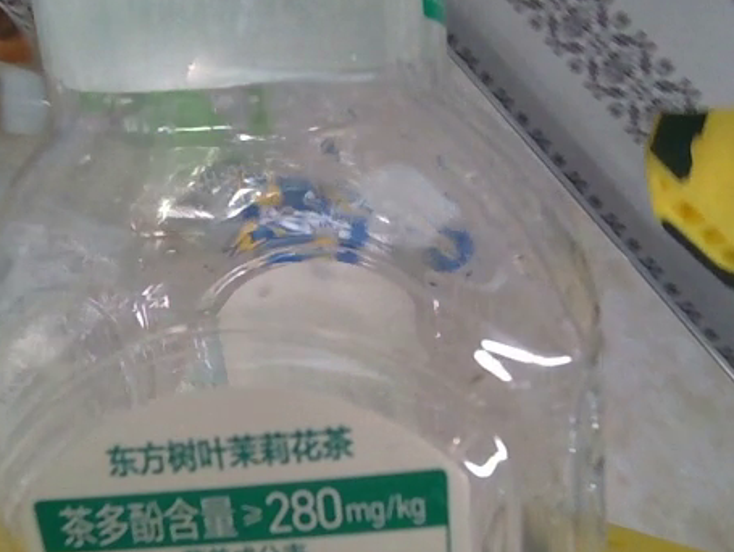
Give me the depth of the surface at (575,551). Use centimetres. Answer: About 8 cm.
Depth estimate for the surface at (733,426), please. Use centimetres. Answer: Maybe 54 cm.
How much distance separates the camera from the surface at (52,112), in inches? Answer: The surface at (52,112) sits about 12 in away.
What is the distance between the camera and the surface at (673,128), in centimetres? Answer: 20 cm from the camera.
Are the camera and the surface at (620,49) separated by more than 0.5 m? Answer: yes
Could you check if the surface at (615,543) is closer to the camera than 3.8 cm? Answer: no
